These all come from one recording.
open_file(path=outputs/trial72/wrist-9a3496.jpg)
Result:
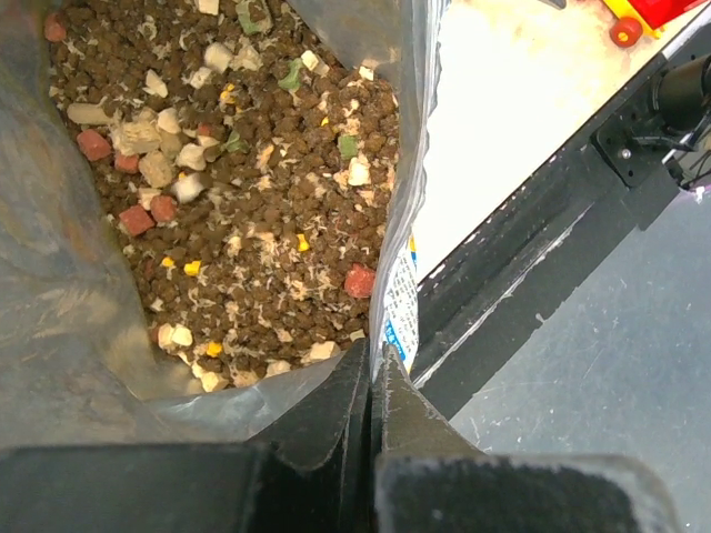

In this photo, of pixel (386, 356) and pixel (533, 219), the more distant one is pixel (533, 219).
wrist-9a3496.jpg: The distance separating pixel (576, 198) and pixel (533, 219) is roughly 2.0 in.
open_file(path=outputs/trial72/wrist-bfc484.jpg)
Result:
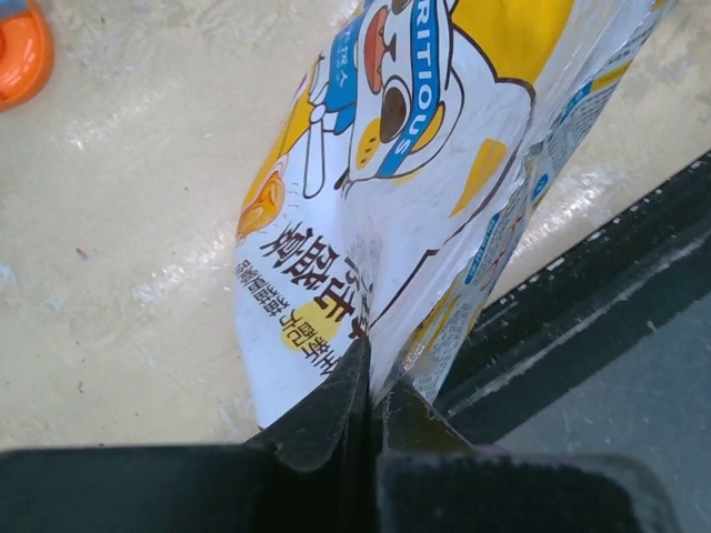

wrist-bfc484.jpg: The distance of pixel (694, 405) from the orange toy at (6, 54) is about 25.6 in.
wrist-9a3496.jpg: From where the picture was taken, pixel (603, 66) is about 17.9 in away.
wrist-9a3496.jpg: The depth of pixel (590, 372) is 17.8 in.
